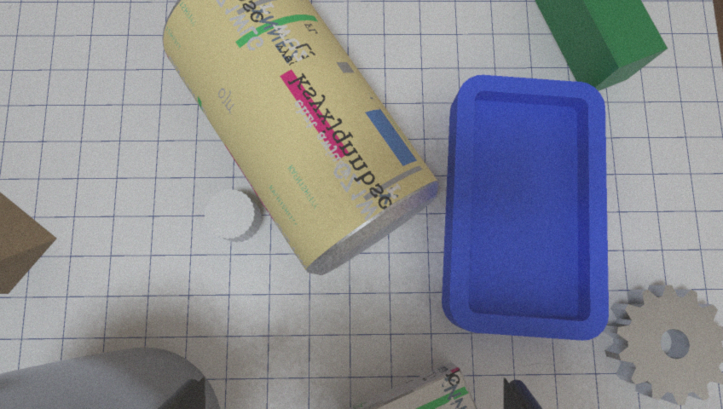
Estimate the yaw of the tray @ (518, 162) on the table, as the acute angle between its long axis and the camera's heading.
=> approx. 0°
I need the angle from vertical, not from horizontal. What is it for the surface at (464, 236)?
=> approx. 90°
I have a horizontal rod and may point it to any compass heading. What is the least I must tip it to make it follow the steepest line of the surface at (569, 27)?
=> approx. 90°
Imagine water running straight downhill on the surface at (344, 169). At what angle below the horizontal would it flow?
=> approx. 0°
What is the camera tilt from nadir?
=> approx. 10°
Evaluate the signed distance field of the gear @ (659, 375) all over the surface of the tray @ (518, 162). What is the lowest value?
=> approx. 9 mm
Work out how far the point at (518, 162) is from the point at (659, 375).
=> approx. 113 mm
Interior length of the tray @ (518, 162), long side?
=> approx. 103 mm
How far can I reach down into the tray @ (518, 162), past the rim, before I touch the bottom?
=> approx. 11 mm
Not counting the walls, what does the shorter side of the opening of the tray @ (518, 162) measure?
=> approx. 54 mm
